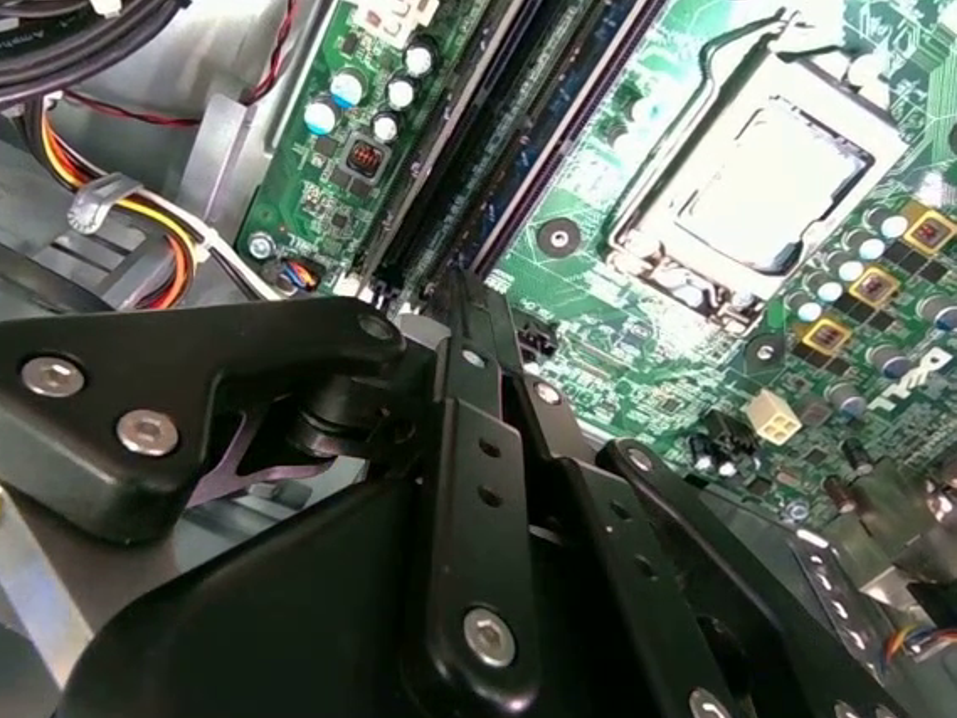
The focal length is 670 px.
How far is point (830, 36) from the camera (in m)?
0.157
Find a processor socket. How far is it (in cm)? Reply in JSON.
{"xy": [772, 157], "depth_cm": 16.8}
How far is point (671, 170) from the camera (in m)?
0.174
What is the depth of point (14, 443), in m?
0.069
